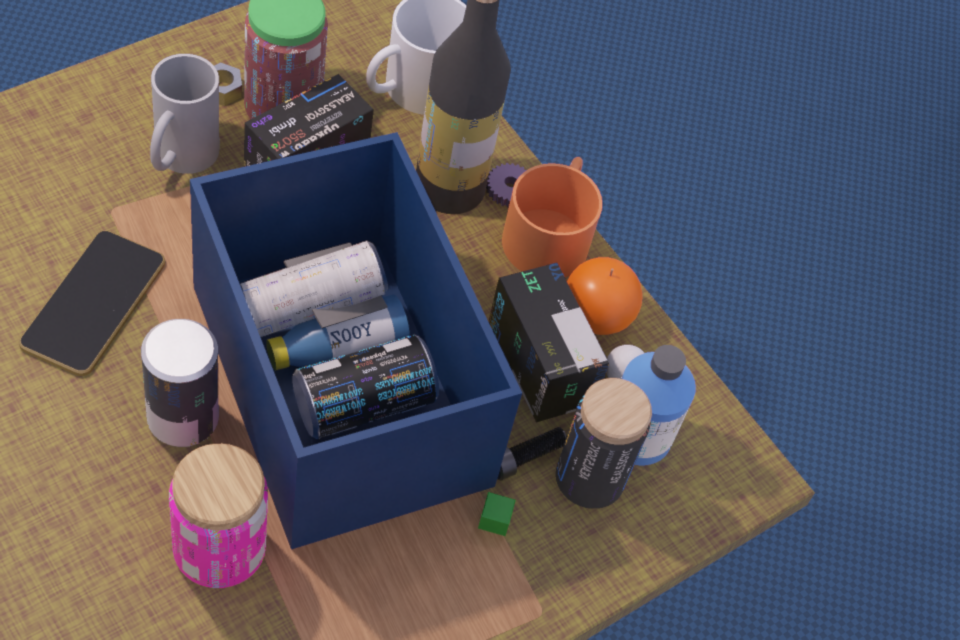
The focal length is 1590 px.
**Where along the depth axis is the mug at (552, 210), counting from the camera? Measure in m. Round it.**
1.7

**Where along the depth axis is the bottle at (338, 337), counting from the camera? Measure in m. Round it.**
1.5

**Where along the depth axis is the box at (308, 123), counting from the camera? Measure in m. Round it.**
1.6

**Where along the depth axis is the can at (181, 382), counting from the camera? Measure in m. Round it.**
1.4

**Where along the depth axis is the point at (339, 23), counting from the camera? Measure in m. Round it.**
1.8

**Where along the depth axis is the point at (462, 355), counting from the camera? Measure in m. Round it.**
1.5

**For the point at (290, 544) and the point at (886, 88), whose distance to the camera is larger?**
point at (886, 88)

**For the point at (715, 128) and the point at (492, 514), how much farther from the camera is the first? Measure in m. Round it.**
1.5

